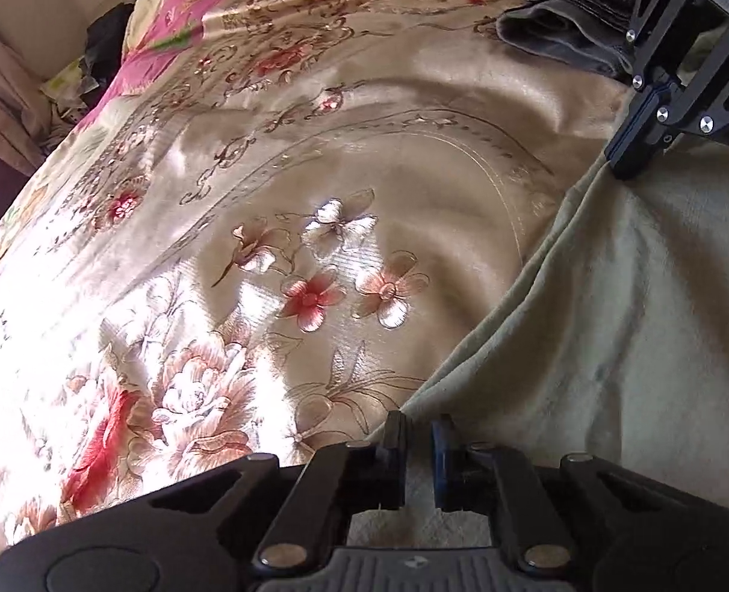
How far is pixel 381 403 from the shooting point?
184 millimetres

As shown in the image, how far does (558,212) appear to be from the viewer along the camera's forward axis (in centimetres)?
19.9

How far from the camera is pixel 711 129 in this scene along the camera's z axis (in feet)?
0.419

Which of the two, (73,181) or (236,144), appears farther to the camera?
(73,181)

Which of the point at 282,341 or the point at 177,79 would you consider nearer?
the point at 282,341

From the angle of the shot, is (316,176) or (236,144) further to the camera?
(236,144)

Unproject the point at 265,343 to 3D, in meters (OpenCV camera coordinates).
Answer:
(-0.053, 0.025, 0.234)

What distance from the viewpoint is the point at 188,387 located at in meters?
0.241

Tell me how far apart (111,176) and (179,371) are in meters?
0.393

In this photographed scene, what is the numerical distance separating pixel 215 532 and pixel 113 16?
1755mm

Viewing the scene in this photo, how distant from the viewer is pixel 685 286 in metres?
0.145

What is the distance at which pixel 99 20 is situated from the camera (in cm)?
123.1

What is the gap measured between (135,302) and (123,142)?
368mm

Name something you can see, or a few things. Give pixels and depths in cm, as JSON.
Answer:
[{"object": "floral satin bedspread", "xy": [290, 171], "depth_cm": 32.5}]

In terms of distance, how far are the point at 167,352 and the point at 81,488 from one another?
110 millimetres

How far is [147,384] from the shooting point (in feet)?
0.841

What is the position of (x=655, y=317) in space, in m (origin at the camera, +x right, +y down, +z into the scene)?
(0.108, 0.007, 0.143)

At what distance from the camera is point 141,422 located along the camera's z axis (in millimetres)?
240
